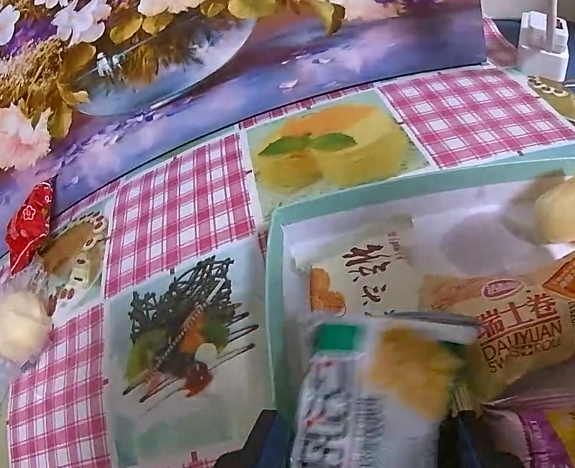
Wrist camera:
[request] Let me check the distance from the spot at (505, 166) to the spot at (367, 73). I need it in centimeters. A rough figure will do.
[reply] 17 cm
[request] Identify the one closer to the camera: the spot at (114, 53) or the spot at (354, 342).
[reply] The spot at (354, 342)
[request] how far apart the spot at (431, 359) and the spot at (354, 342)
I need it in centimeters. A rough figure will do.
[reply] 3 cm
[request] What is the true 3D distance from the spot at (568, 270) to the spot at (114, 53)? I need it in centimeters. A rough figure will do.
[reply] 36 cm
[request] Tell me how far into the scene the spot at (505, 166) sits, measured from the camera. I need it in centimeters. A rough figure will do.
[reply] 19 cm
